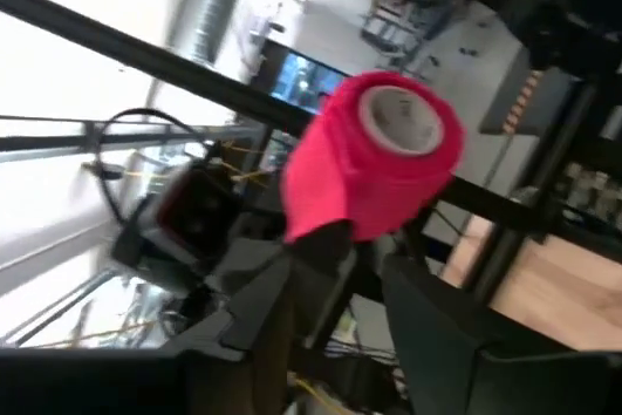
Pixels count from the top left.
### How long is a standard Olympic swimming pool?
50 metres

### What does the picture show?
A tilted, slightly blurry wrist-camera view shows a bright pink roll near dark gripper fingers, with black metal frames, cables and a workshop floor behind.

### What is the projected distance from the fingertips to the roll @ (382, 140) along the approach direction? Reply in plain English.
That'd be 0.9in.

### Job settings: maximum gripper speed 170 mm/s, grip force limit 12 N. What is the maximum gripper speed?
The maximum gripper speed is 170 mm/s.

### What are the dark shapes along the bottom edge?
The gripper's fingers

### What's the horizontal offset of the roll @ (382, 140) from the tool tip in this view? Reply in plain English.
0.5in right.

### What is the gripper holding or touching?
It appears to be holding a bright pink roll by its loose end.

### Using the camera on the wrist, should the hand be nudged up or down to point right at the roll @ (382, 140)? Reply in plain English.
Up, in the image.

